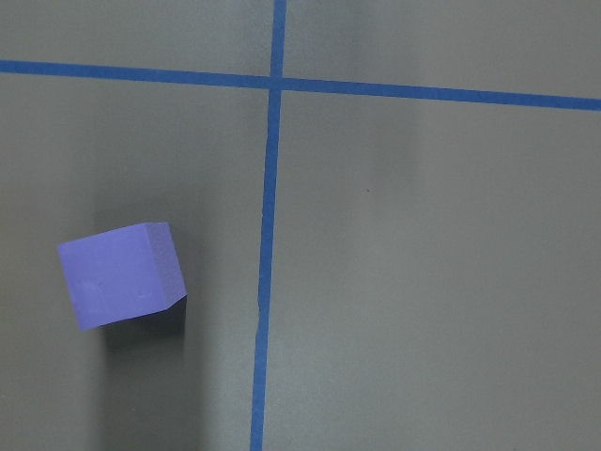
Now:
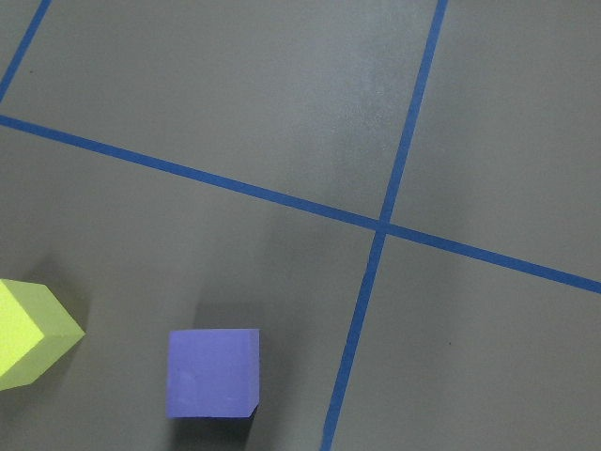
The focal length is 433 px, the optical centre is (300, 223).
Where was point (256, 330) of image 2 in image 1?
[163, 223]
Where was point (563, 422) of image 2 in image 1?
[487, 239]
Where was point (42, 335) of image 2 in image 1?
out of view
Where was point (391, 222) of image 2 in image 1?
[283, 75]
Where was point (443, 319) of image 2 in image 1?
[357, 168]
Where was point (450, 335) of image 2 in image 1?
[366, 183]
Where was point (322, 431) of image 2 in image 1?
[257, 305]
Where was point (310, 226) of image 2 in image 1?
[196, 100]
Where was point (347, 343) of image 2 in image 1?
[264, 215]
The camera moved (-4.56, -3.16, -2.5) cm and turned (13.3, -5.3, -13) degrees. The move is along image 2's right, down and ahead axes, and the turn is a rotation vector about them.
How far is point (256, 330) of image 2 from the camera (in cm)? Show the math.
Same point in image 1: (163, 223)
Lens distortion: small
Corrected for the turn = (163, 223) rotated by (-13.3, 5.3, 13) degrees = (196, 297)
Disparity in x = 196 − 256 = -60 px
Pixels from centre = 196 − 300 = -104 px
Depth = (focal length × move right − pixels from centre × move ahead) / disparity = (433 × (-4.56) − (-104) × (-2.5)) / (-60) = (-1974.48 − 260) / (-60) = -2234.48 / (-60) = 37.2 cm
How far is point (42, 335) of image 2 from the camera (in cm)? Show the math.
Same point in image 1: out of view, so can't triangulate
Depth ≈ 32.2 cm
